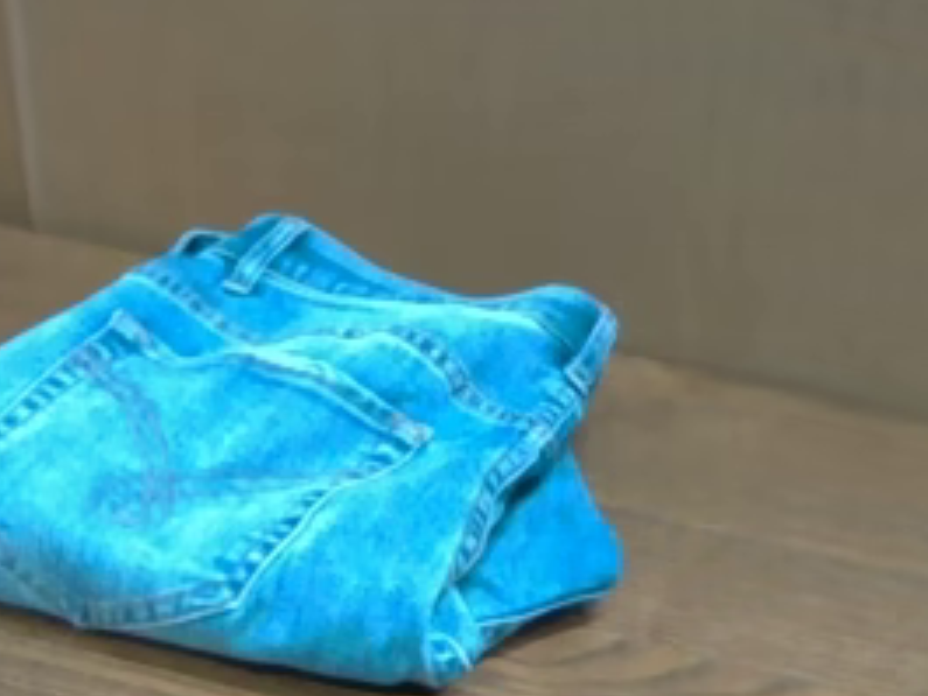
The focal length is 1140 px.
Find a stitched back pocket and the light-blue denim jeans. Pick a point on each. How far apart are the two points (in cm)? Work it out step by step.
Stitched back pocket: at (159, 463), depth ≈ 38.7 cm
Light-blue denim jeans: at (246, 470), depth ≈ 39.8 cm
Difference across the image ≈ 2.7 cm
Depth difference = 39.8 - 38.7 = 1.1 cm
Straight-line distance = √(difference across the image² + depth difference²) = √(2.7² + 1.1²) = 2.9 cm
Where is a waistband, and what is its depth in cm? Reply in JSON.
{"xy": [285, 257], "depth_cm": 50.5}
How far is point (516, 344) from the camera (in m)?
0.464
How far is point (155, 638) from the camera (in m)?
0.357
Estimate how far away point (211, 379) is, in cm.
41.7
